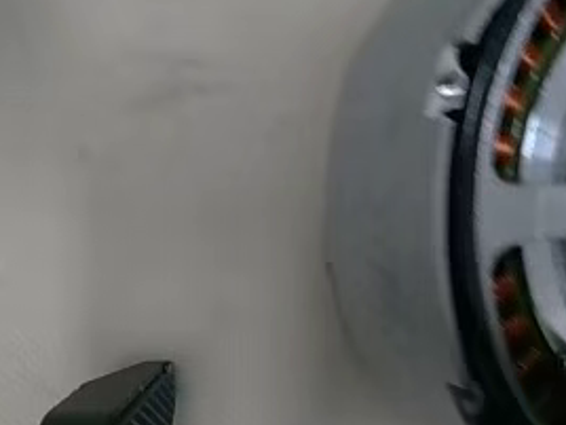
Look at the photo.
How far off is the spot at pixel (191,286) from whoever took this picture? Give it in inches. approx. 4.1 inches
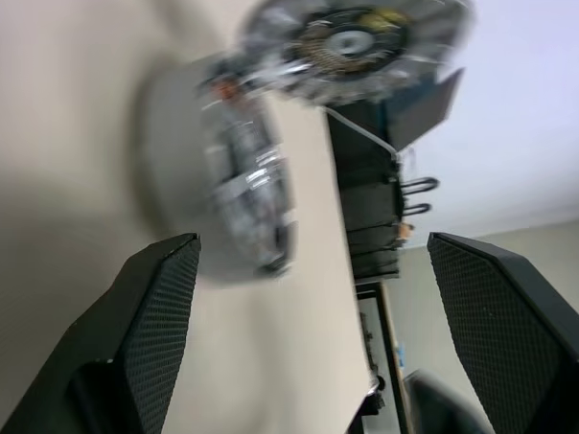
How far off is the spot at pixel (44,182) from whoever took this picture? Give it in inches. approx. 3.5 inches
